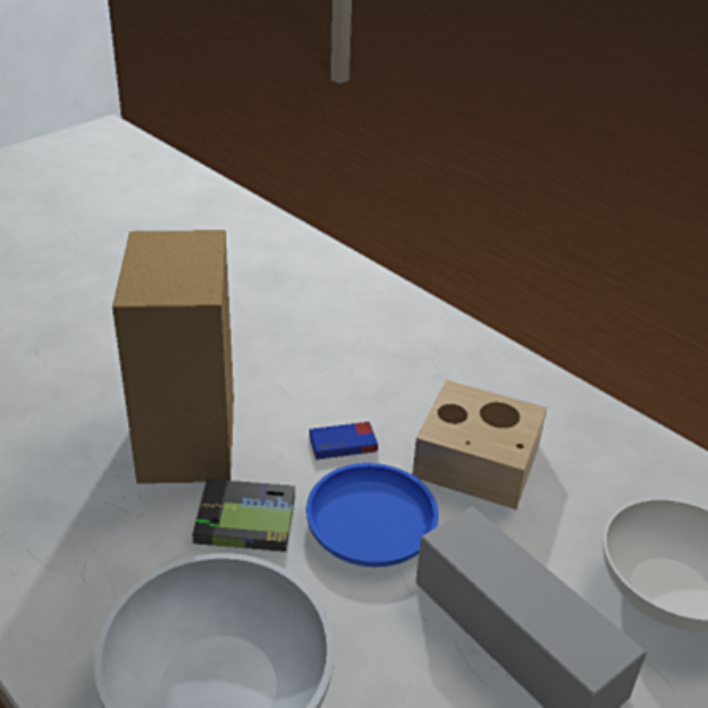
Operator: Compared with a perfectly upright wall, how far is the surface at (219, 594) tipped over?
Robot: 44°
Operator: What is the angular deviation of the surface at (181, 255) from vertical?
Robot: 90°
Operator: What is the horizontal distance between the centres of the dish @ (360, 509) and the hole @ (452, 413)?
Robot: 10.4 centimeters
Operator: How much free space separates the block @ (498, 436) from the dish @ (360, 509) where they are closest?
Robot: 1.2 centimeters
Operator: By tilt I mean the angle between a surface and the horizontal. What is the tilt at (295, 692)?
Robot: 33°
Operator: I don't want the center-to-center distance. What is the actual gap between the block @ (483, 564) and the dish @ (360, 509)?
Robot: 1.2 centimeters
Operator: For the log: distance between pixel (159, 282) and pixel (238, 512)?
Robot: 18.4 centimeters
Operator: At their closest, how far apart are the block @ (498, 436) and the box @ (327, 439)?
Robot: 3.5 centimeters
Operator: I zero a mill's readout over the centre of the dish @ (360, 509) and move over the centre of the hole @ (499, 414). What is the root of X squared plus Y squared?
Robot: 13.1 centimeters
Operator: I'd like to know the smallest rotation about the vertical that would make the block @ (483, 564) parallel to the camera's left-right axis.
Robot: 51°
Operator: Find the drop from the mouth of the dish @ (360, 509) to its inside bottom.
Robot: 1.2 centimeters
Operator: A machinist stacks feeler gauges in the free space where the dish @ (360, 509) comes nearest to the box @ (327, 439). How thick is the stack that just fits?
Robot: 2.5 centimeters
